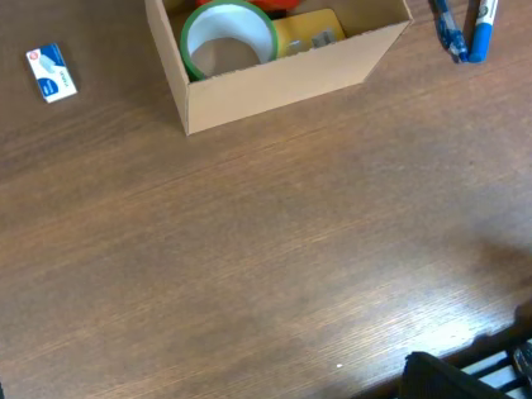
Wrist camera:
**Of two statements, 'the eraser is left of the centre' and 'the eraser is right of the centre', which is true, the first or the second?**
The first

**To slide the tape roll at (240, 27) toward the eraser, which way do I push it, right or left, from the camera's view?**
Left

